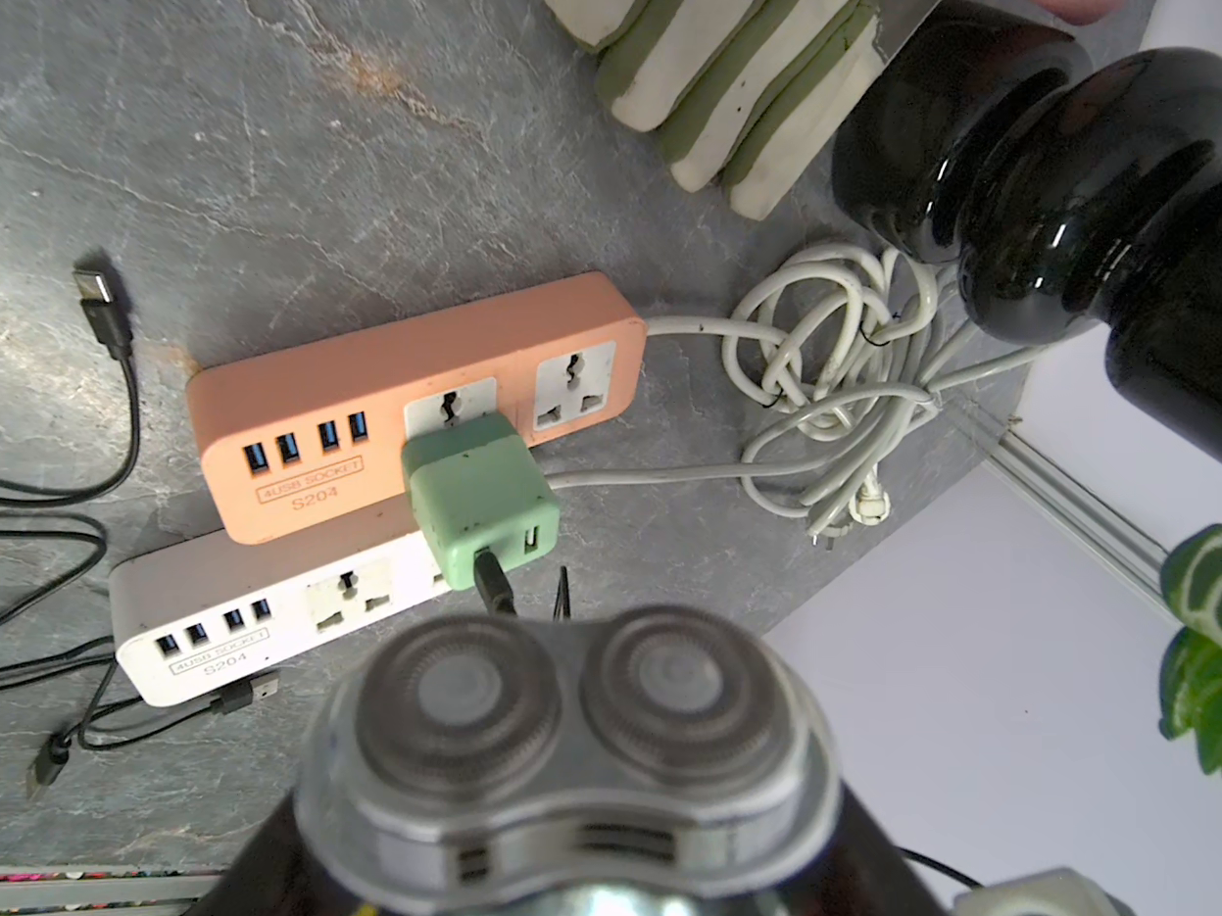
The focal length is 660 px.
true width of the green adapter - 1.7 in
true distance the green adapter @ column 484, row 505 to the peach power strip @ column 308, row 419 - 2.3 in
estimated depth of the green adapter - 8.2 in
